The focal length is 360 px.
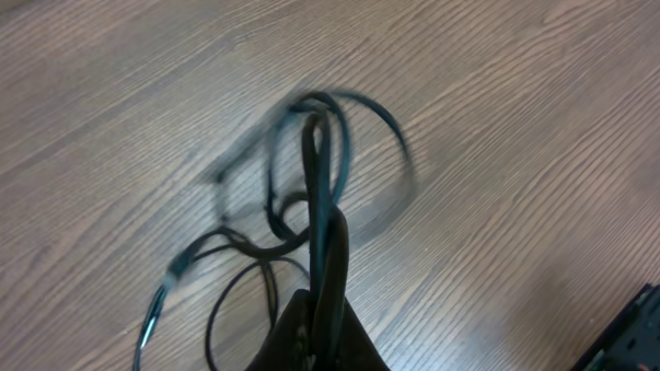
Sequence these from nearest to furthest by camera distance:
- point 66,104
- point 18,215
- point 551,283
point 18,215 < point 66,104 < point 551,283

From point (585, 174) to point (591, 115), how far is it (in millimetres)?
91

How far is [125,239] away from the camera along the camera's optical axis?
38.3 cm

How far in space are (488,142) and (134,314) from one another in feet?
1.555

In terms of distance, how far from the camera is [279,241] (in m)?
0.410

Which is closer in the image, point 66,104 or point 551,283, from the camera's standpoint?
point 66,104

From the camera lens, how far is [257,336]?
1.274 ft

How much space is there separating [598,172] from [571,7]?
258mm

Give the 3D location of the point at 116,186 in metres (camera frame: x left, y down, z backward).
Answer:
(0.238, 0.001, -0.391)

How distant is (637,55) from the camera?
0.545 metres

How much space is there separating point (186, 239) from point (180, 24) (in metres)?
0.264

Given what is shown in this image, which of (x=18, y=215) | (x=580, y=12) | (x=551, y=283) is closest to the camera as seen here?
(x=18, y=215)

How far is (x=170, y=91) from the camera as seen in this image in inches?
16.49

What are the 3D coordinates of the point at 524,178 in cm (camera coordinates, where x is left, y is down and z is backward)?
(-26.0, -0.9, -47.7)

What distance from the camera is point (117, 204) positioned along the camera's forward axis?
15.27 inches

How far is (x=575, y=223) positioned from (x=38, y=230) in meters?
0.647

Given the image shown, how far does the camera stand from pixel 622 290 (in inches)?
18.58

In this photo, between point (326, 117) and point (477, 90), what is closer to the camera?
point (326, 117)

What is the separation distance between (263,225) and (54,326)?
0.233m

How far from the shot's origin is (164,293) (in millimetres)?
380

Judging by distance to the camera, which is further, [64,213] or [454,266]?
[454,266]

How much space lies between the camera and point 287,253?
1.341 feet

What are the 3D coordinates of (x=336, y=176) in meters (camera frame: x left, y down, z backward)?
(-0.008, -0.011, -0.434)
